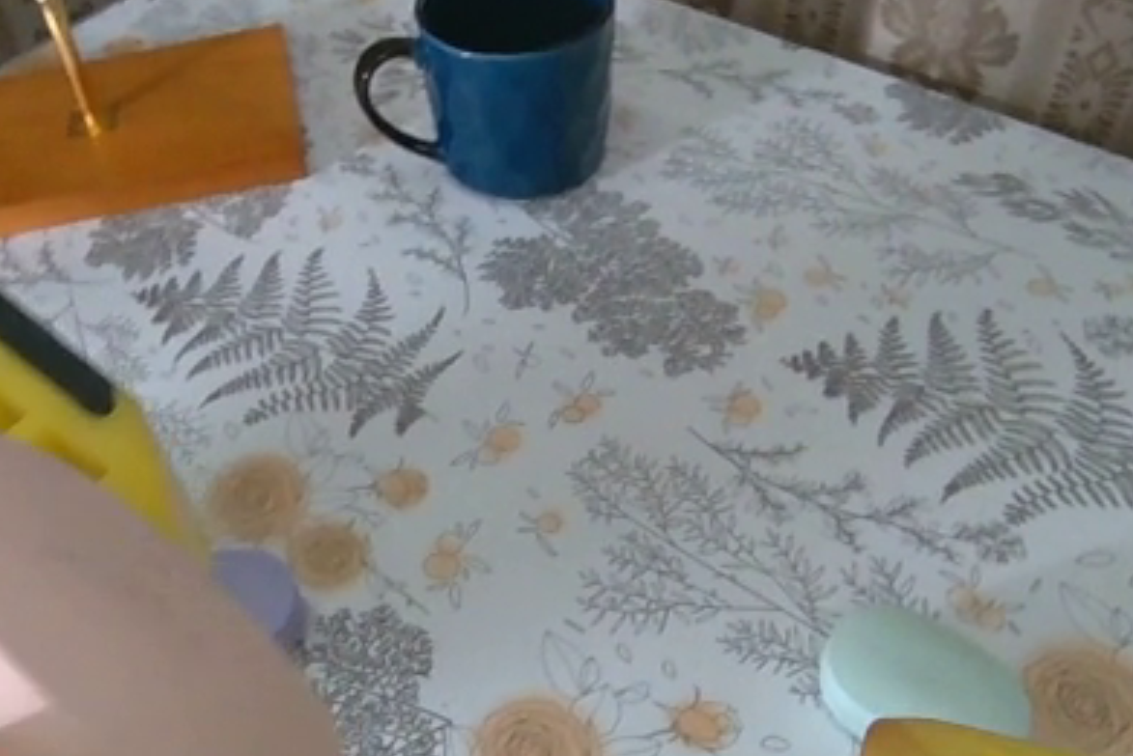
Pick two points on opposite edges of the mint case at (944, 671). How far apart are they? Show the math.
Actual size ≈ 5.8 cm
Endpoints: (821, 674), (1018, 670)
Size in pixels = √((1018 - 821)² + (674 - 670)²) = 197 px
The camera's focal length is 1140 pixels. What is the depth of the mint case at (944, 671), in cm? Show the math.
Distance = focal length × actual size / size in pixels = 1140 × 5.8 / 197 = 33.6 cm
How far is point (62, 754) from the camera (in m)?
0.09
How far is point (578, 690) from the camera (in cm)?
37.2
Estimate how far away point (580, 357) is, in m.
0.47
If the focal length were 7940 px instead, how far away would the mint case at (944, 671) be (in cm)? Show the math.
Distance = focal length × actual size / size in pixels = 7940 × 5.8 / 197 = 233.8 cm
